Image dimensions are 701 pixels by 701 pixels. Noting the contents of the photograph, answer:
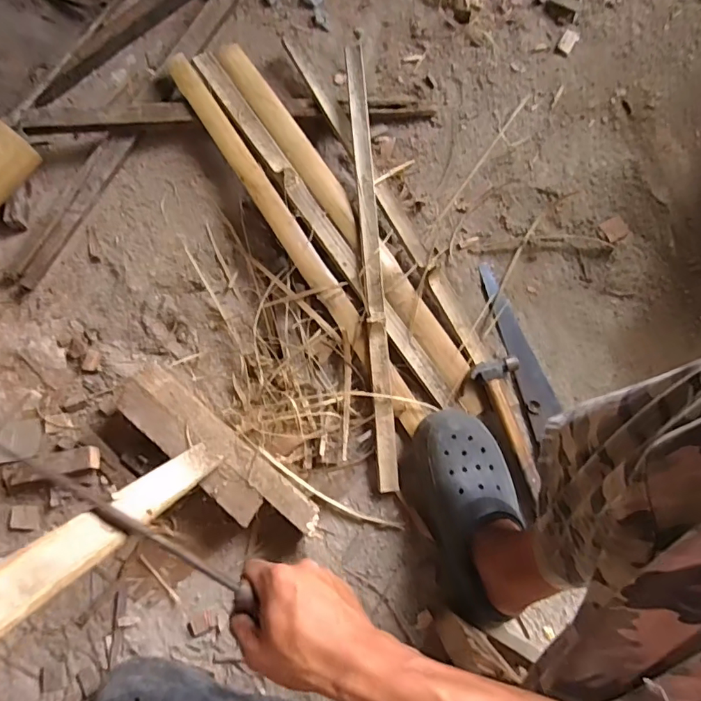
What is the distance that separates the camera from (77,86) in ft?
2.662

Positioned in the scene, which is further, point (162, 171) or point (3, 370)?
point (162, 171)

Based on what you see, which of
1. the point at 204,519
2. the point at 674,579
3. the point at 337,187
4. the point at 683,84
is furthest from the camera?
the point at 683,84

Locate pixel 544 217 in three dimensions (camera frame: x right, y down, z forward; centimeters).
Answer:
(31.9, -21.9, 81.6)

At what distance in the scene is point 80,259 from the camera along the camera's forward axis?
0.744 meters

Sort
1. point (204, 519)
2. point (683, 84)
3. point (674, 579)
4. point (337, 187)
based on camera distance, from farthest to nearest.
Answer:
point (683, 84)
point (337, 187)
point (204, 519)
point (674, 579)

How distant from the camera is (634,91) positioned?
86.1cm

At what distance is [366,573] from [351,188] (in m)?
0.574

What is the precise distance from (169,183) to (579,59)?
737mm

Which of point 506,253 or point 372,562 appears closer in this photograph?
point 372,562

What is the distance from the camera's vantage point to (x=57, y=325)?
72.6 cm

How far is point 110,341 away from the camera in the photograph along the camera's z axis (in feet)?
2.442

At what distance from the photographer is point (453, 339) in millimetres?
750

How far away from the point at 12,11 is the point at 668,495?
111.8 cm

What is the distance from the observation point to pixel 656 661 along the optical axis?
31.6 cm

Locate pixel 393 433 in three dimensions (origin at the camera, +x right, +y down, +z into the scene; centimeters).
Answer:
(6.1, 11.7, 70.4)

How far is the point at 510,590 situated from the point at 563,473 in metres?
0.191

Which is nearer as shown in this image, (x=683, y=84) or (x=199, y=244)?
(x=199, y=244)

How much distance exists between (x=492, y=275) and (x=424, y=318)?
0.148m

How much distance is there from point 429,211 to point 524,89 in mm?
290

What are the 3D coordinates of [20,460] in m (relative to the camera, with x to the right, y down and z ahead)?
(-0.458, 0.152, 0.689)

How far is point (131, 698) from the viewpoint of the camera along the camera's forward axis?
58.2cm

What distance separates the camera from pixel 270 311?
75.0cm
